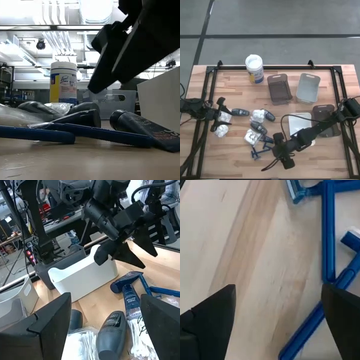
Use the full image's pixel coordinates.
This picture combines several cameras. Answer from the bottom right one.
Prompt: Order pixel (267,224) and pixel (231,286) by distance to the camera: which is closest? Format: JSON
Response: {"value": "pixel (231,286)"}

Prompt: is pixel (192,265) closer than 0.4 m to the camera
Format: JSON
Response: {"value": true}

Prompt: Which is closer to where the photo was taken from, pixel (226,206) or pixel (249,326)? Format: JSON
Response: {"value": "pixel (249,326)"}

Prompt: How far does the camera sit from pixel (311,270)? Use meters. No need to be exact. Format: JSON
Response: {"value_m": 0.16}

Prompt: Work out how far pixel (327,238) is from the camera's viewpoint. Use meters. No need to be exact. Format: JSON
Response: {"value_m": 0.16}

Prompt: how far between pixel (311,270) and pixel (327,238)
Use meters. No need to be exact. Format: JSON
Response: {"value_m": 0.03}

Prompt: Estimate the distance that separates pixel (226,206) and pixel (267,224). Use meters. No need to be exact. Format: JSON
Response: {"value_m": 0.04}

